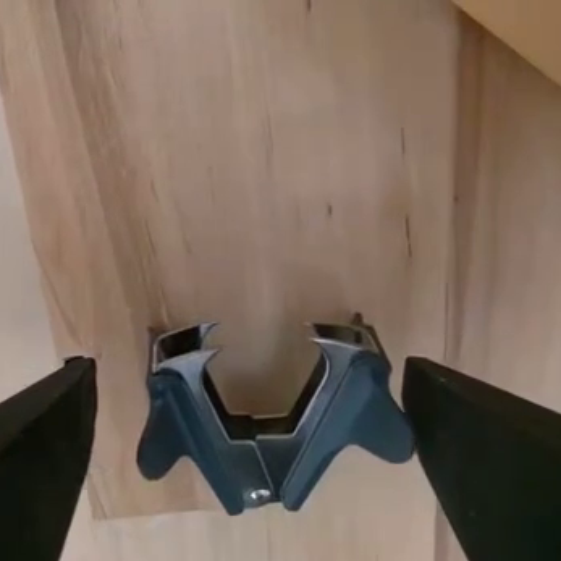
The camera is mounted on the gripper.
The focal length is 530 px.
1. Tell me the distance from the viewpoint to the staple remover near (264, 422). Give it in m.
Looks like 0.118 m.
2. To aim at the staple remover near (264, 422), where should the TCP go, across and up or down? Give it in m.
Adjust 0.002 m to the right and 0.012 m down.
